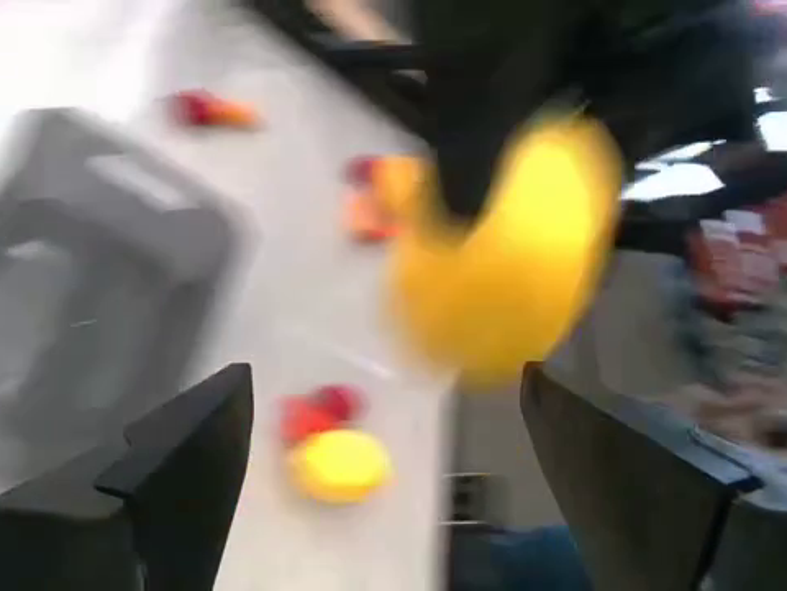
> Scanning the photo from top to bottom, do you reach the fruit at [505, 247] after the lemon at [340, 468]? Return JSON.
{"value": "no"}
> Which side of the fruit at [505, 247], right or left in the camera view, faces away from the lemon at [340, 468]? Return JSON.
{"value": "right"}
> Sweeping a sheet leftward across the whole view, which ends up covered last: the lemon at [340, 468] or the fruit at [505, 247]? Return JSON.
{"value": "the lemon"}
